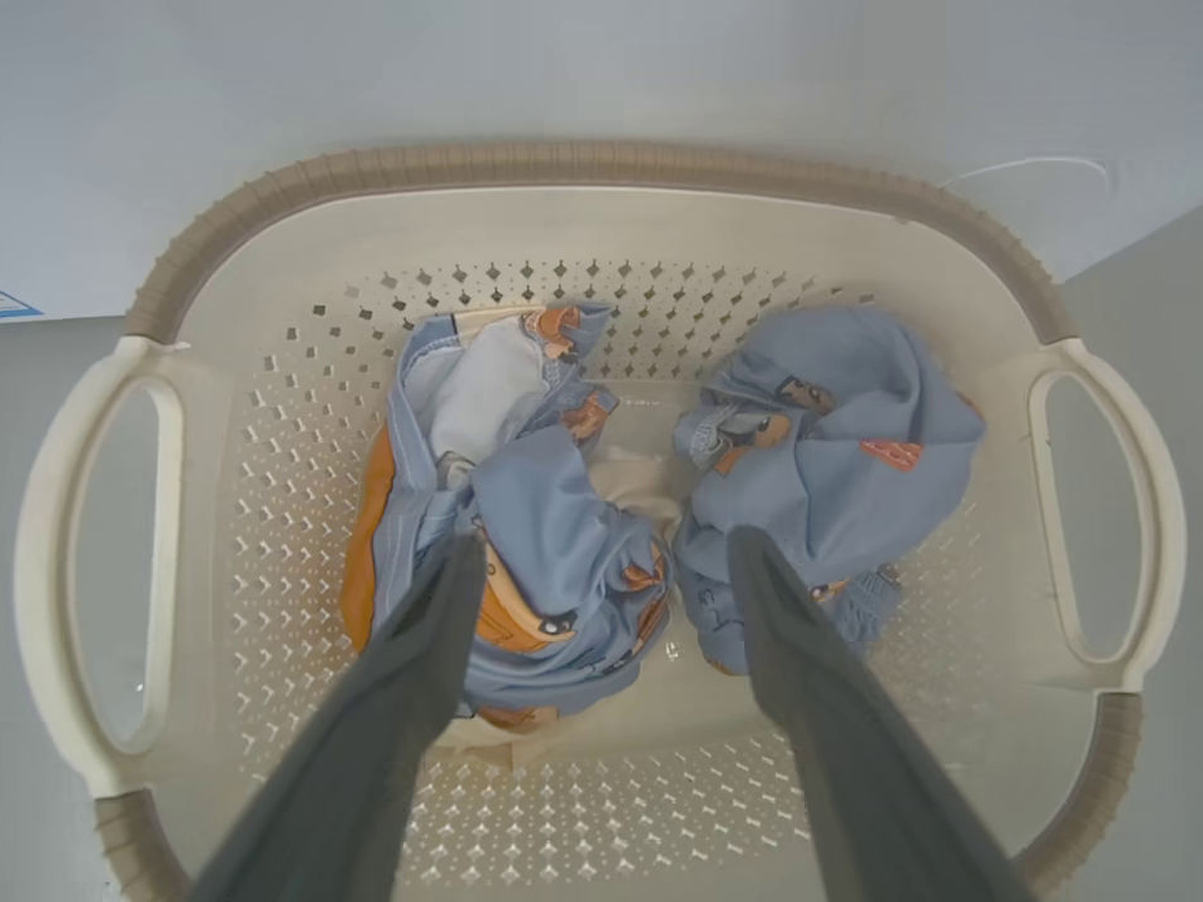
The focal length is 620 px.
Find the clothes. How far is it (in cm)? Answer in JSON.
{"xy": [826, 465], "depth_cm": 20.2}
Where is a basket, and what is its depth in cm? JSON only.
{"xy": [599, 164], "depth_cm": 18.6}
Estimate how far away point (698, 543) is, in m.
0.240
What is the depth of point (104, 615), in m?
0.261
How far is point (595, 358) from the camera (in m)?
0.276
